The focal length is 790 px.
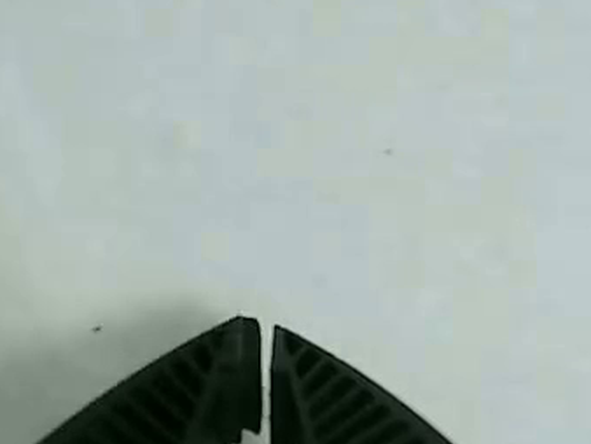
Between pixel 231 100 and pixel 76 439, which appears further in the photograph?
pixel 231 100

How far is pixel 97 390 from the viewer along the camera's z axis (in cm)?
13.0

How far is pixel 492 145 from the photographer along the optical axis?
140 mm

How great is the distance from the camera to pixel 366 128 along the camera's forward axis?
138 millimetres

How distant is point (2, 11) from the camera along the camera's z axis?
0.430ft

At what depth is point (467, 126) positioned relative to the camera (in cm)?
14.0

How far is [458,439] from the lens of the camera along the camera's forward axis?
0.137 m

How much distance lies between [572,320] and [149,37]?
89 mm

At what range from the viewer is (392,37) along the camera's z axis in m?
0.139

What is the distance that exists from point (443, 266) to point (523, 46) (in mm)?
42

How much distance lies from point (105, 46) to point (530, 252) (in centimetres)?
8.2

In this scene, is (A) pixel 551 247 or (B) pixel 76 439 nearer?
(B) pixel 76 439

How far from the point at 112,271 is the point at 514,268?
7.0 centimetres

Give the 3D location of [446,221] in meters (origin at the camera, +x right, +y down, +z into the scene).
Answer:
(0.027, 0.000, 0.139)

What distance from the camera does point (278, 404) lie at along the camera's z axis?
11.7 centimetres

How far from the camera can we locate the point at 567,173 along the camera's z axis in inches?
5.58

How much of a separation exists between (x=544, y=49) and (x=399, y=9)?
0.090 feet

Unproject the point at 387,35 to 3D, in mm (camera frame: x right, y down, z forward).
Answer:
(16, -33, 139)

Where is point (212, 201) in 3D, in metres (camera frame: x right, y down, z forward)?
(-0.014, -0.003, 0.134)

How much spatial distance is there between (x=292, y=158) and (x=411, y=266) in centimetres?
2.8

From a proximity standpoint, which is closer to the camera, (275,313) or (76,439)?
(76,439)
